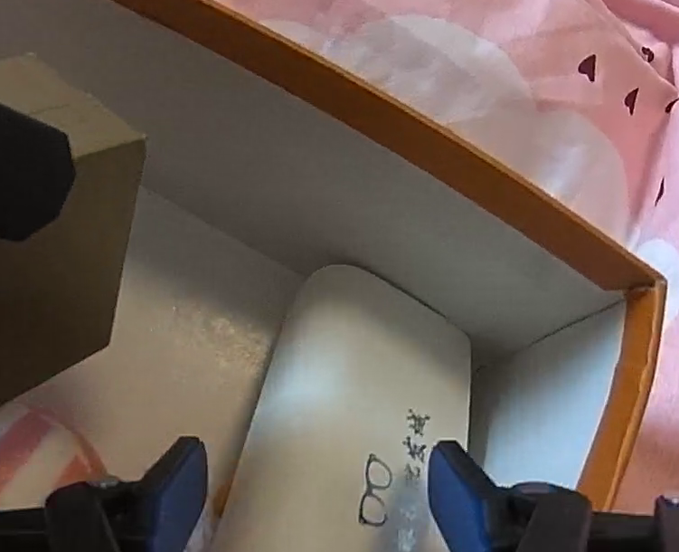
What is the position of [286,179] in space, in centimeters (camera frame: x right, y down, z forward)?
(-1.6, -2.9, 20.0)

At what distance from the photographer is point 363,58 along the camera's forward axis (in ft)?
0.918

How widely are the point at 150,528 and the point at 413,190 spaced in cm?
11.2

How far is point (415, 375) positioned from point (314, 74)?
9.6 cm

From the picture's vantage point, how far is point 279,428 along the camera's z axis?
0.183 meters

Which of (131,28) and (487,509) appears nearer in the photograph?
(487,509)

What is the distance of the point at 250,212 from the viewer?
0.747ft

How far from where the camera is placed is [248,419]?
230mm

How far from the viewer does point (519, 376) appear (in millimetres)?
213

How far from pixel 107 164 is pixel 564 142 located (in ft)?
0.738

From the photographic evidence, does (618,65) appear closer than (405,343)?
No

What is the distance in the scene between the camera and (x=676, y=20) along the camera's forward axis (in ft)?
1.134

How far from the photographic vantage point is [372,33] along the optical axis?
0.909 ft

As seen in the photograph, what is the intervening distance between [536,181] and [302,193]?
0.433 feet

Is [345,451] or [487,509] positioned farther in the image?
[345,451]

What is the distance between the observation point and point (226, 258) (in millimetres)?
248

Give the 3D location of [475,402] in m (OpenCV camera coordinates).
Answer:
(0.049, 0.045, 0.238)
